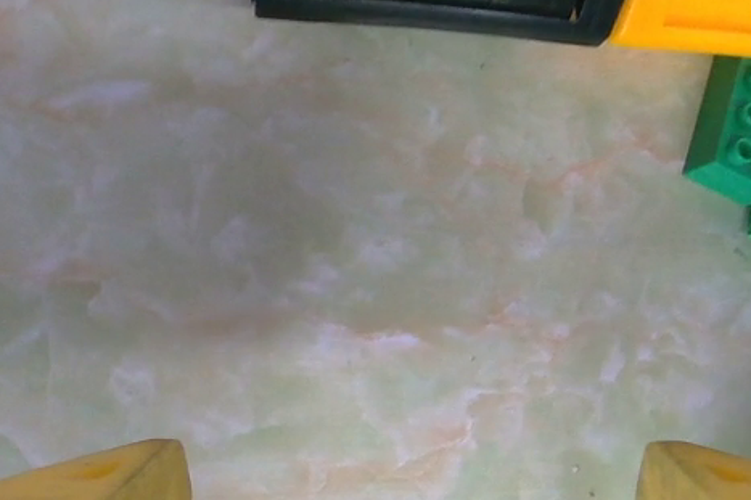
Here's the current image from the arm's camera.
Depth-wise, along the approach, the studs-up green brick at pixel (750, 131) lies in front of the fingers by 166 mm.
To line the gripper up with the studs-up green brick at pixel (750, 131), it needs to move 129 mm right.
